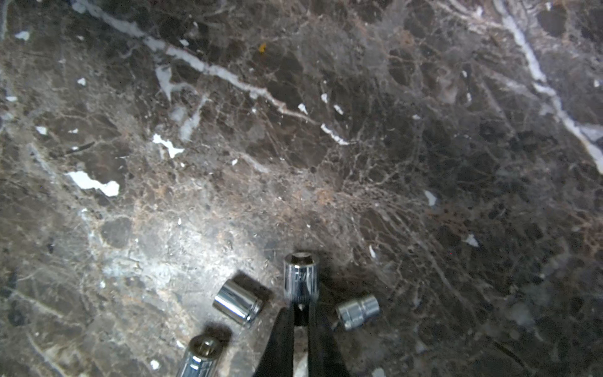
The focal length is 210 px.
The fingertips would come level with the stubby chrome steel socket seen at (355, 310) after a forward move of 7 millimetres.
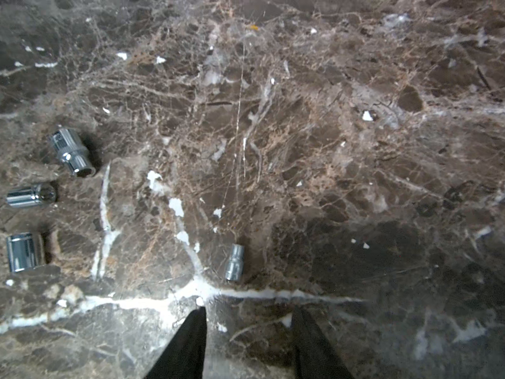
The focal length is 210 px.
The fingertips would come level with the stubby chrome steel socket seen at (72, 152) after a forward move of 70 millimetres.
